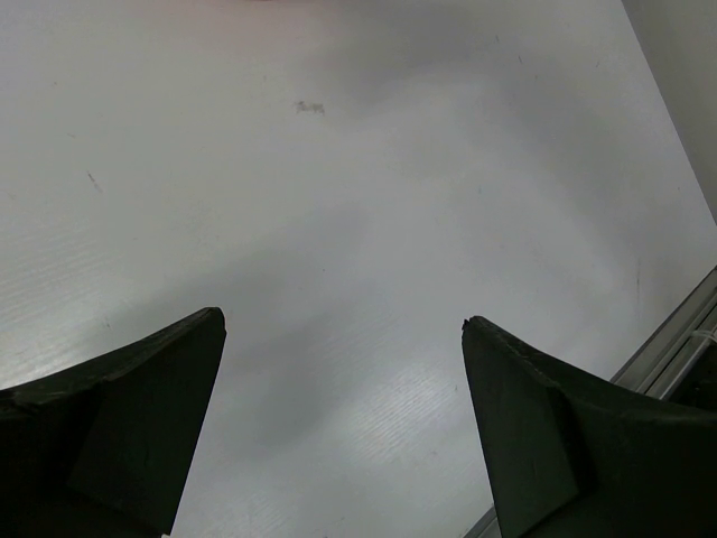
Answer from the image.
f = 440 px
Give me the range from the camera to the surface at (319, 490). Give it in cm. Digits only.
32.3
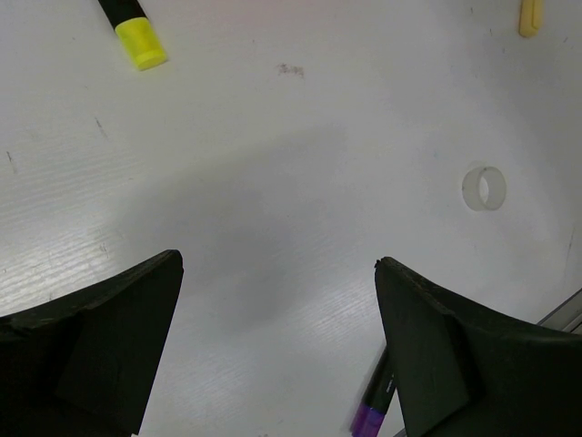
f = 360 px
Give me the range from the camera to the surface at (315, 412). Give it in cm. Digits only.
33.8
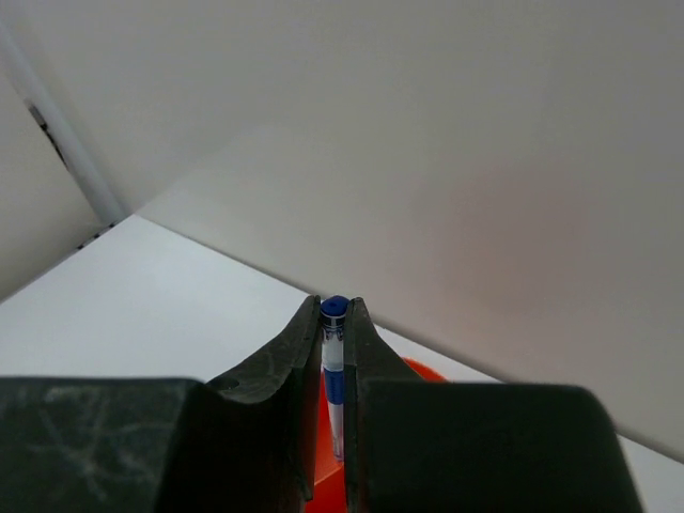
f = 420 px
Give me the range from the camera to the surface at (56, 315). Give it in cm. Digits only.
54.2
